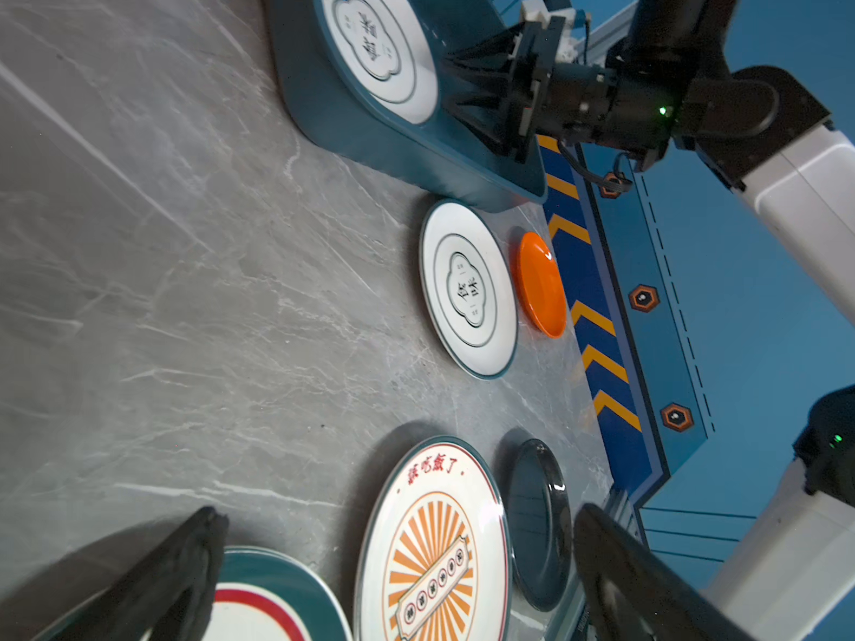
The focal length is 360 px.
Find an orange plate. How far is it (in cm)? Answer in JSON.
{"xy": [540, 285], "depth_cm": 55.3}
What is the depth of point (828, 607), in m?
0.274
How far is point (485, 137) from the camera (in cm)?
37.6
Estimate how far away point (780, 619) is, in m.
0.290
